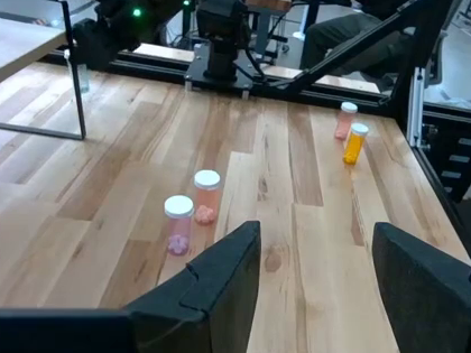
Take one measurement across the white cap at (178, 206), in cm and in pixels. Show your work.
True size ~ 2.6 cm
Endpoints: (165, 206), (193, 206)
Size in pixels = 193 - 165 = 28 px
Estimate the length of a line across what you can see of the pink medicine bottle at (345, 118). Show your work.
True size ~ 6.2 cm
Endpoints: (339, 138), (350, 104)
Size in pixels = sqrt((350 - 339)**2 + (138 - 104)**2) = 36 px
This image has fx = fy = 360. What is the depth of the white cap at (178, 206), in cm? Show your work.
Depth = focal length * true size / size in pixels = 360 * 2.6 / 28 = 33.4 cm
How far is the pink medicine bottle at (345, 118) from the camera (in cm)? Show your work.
Depth = focal length * true size / size in pixels = 360 * 6.2 / 36 = 62.0 cm
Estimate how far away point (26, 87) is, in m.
0.583
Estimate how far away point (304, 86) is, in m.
0.721
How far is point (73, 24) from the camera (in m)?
0.425
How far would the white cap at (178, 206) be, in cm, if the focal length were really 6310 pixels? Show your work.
Depth = focal length * true size / size in pixels = 6310 * 2.6 / 28 = 585.9 cm
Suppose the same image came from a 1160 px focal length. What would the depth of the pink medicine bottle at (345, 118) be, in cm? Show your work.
Depth = focal length * true size / size in pixels = 1160 * 6.2 / 36 = 199.8 cm
